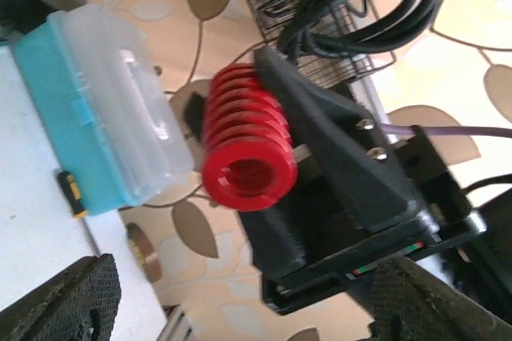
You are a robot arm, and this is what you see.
<question>Would the gripper still be short of the large red spring located at (248, 172) after advancing 0.02 metres in the direction it points? Answer yes or no.</question>
<answer>Yes.</answer>
<question>Aligning with the large red spring located at (248, 172). Lateral correction? Vertical correction?</question>
<answer>0.001 metres left, then 0.009 metres up.</answer>
